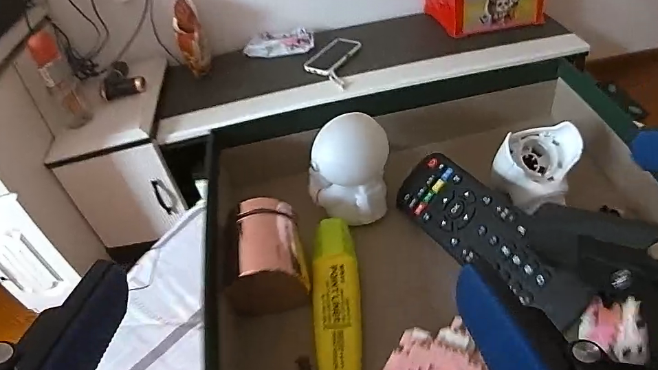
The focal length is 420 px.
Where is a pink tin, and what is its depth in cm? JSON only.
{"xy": [265, 255], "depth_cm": 21.3}
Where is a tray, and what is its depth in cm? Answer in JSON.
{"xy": [214, 311], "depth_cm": 18.8}
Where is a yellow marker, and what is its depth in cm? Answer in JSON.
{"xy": [337, 300], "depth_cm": 21.4}
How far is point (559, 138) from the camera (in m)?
0.226
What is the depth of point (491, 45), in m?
1.012
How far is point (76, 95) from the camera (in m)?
0.967
